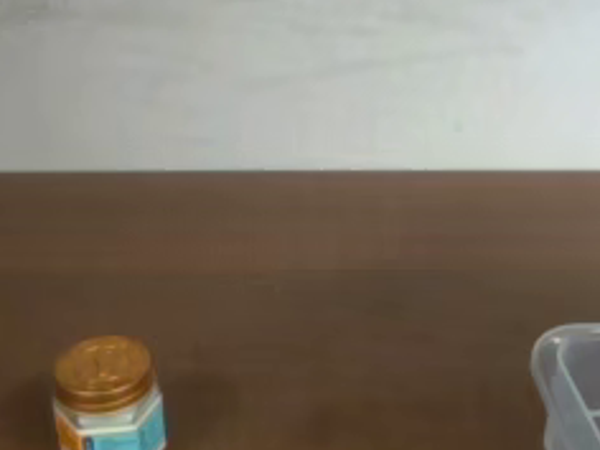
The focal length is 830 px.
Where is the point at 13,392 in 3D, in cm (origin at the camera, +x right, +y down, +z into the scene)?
(-13.8, 8.1, 39.2)

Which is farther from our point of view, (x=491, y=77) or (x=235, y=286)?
(x=491, y=77)

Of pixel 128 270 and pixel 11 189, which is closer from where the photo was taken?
pixel 128 270

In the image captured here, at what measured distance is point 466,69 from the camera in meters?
0.606

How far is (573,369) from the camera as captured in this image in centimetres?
27.2

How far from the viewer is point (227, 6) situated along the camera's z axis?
58.1 centimetres

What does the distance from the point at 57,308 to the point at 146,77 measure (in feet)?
0.693

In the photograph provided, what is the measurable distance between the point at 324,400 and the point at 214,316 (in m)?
0.093

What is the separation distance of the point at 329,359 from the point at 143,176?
0.869 feet

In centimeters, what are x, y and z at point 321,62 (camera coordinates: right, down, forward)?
(1.5, -11.6, 60.0)

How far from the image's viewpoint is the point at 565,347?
0.268 m

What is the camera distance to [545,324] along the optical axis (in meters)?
0.452

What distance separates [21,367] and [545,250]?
0.323 meters

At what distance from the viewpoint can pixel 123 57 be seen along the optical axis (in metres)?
0.594

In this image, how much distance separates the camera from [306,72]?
23.76 inches

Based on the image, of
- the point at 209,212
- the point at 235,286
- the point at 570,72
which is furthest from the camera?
the point at 570,72

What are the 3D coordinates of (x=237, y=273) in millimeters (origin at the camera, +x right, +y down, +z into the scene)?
(-38, 29, 496)

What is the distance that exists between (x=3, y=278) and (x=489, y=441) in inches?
11.65

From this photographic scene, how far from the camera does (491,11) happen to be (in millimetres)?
588

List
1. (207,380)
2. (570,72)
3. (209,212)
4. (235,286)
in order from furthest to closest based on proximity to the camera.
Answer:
(570,72), (209,212), (235,286), (207,380)

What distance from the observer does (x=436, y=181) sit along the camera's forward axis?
2.032 ft

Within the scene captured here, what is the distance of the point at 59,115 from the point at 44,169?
0.046 metres

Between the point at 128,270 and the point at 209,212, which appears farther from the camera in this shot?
the point at 209,212
